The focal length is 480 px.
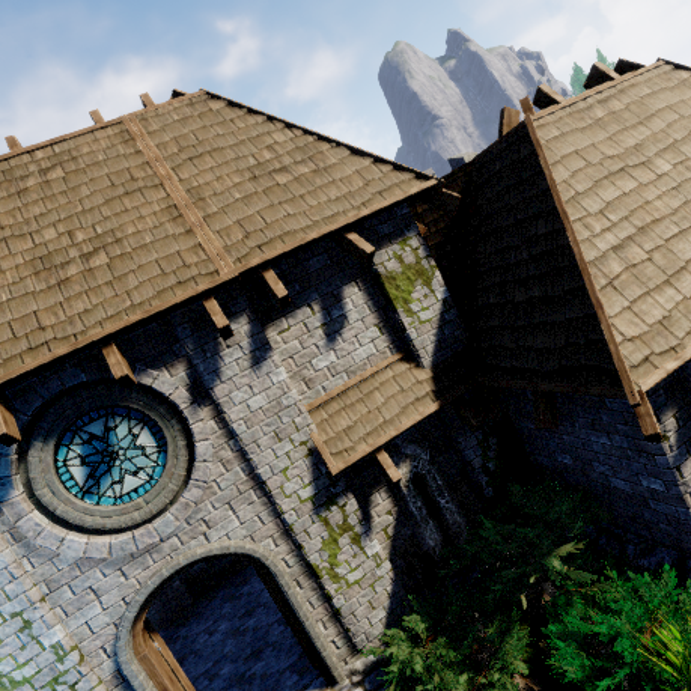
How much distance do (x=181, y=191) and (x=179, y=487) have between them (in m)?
4.17

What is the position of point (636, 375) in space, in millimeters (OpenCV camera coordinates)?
(2967, 306, 4663)

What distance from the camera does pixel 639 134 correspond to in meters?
6.55

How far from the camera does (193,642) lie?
1024cm

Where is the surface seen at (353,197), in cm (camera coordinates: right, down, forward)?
(14, -217, 714)

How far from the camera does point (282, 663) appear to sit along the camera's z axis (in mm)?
8137

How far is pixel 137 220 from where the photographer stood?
7.01m

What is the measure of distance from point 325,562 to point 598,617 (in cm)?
364

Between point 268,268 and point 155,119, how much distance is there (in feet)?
11.7

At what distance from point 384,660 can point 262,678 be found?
2.36m

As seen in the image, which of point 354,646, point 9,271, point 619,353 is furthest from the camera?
point 354,646

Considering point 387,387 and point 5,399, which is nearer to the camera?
point 5,399

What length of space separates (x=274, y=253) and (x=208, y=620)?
28.3 ft

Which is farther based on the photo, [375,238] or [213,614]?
[213,614]

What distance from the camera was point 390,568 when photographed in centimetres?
731

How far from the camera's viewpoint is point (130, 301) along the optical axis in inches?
248

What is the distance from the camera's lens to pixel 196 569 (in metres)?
12.0

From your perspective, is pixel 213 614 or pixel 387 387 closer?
pixel 387 387

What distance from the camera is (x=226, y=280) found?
6.40 meters

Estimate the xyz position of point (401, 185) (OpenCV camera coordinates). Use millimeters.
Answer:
(868, -2410, 7277)

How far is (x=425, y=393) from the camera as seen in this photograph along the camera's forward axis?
7.32 m

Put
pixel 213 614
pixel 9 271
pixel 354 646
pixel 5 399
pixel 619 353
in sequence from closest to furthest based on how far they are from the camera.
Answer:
pixel 619 353, pixel 5 399, pixel 9 271, pixel 354 646, pixel 213 614

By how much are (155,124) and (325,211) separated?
131 inches
